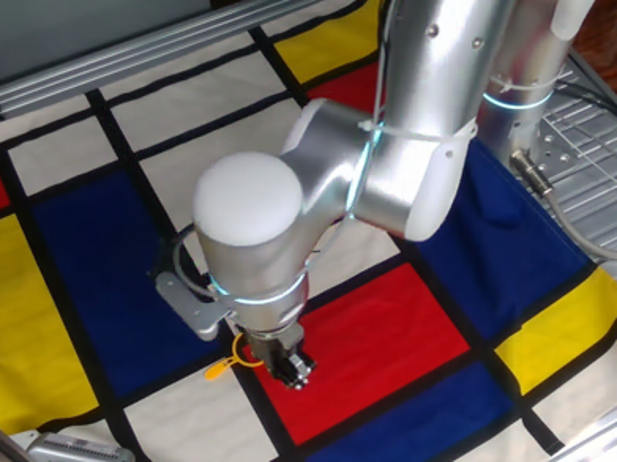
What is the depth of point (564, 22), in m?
0.930
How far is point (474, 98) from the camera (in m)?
0.635
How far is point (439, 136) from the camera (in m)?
0.636
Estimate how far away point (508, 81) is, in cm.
104.0
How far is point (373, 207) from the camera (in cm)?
67.4
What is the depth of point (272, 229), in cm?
60.0
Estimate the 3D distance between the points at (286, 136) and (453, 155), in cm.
15.1
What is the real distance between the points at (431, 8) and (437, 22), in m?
0.012
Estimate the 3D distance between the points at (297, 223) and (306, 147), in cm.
7.3
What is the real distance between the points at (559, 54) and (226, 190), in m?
0.626
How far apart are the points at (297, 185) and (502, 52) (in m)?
0.543
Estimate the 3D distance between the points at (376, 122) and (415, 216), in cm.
10.1
